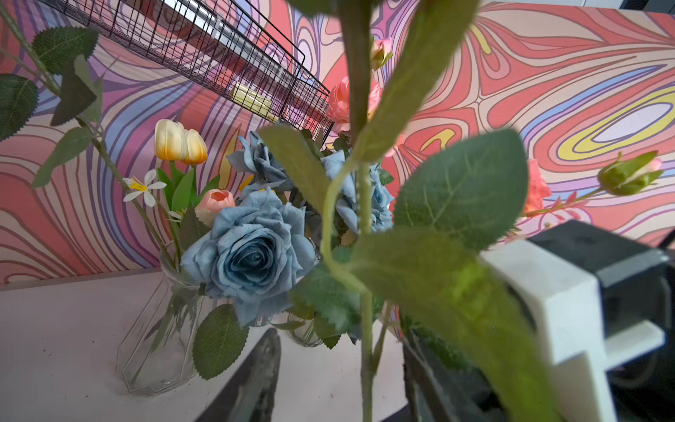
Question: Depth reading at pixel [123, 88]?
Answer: 36.2 cm

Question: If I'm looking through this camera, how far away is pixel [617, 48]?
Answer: 53.8 cm

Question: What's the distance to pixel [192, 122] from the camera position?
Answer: 45.0 cm

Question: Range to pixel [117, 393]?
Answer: 29.8 cm

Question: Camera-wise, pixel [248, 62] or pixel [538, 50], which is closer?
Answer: Pixel [248, 62]

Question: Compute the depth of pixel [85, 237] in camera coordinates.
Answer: 40.8 cm

